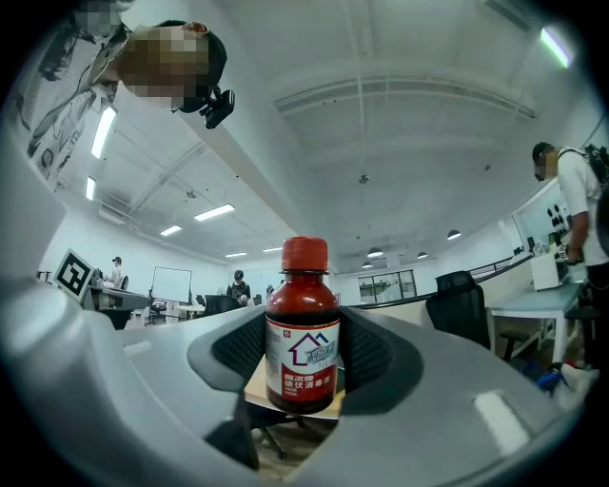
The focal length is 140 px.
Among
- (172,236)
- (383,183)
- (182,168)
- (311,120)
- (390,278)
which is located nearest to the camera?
(311,120)

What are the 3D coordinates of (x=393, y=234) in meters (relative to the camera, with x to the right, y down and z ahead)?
(3.909, -0.231, 5.770)

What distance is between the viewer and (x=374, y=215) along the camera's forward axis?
14.715ft

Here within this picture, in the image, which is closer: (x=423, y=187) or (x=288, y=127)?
(x=288, y=127)

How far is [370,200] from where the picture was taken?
3.780 meters

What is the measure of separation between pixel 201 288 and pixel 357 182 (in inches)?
286.62

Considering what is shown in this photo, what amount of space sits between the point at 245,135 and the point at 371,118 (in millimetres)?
2062

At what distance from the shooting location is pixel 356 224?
16.349ft

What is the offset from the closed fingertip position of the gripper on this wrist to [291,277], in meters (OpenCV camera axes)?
(-0.002, -0.028, -0.013)

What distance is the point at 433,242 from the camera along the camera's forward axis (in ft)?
18.562

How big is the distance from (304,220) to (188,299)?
3.815m

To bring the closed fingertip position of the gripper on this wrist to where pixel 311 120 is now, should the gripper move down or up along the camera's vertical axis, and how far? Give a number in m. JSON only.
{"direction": "up", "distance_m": 1.902}

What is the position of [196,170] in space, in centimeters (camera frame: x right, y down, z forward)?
(-231.7, -147.3, 245.6)

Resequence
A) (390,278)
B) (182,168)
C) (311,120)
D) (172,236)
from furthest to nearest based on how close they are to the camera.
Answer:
1. (390,278)
2. (172,236)
3. (182,168)
4. (311,120)

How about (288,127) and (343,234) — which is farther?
(343,234)

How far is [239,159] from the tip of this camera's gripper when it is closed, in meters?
1.239

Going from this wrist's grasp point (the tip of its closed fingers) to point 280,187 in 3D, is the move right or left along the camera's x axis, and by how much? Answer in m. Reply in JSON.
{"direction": "left", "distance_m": 0.270}

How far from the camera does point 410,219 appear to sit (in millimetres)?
4676

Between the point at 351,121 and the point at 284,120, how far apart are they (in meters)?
1.052

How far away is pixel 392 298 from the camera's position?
5.911 meters

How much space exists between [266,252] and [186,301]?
4143mm

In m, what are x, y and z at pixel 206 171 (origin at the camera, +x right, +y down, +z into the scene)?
(-2.098, -1.456, 2.549)

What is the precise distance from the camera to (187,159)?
2013 millimetres

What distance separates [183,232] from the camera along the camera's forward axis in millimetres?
4931

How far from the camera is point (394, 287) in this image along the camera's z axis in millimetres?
6057

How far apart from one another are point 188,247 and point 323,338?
7.727 metres

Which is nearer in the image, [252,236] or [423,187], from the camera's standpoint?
[423,187]
